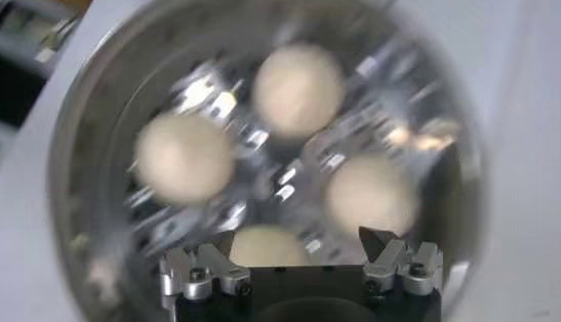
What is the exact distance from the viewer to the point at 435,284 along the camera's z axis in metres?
0.15

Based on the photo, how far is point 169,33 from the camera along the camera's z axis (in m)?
0.27

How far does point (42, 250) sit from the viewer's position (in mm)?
398

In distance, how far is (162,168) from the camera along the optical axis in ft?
0.83

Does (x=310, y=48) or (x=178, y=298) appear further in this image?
(x=310, y=48)

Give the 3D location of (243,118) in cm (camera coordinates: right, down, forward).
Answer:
(-3.3, -3.8, 30.8)

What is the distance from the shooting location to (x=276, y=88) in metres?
0.29

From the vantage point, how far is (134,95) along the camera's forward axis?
0.919 feet

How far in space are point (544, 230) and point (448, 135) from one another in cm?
23.6

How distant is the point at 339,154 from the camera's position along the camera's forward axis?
0.31 metres

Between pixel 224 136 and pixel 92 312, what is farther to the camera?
pixel 224 136

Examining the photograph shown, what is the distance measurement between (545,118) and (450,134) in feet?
0.95

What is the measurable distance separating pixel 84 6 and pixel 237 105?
1186 mm

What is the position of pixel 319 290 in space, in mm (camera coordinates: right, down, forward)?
(17, 57, 149)

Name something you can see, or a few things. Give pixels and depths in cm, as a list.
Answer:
- steamer [82, 123]: 23.1 cm
- baozi [185, 158]: 25.4 cm

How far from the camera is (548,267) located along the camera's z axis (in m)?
0.37

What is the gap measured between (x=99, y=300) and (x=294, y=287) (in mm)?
146

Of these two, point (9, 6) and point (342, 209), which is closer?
point (342, 209)
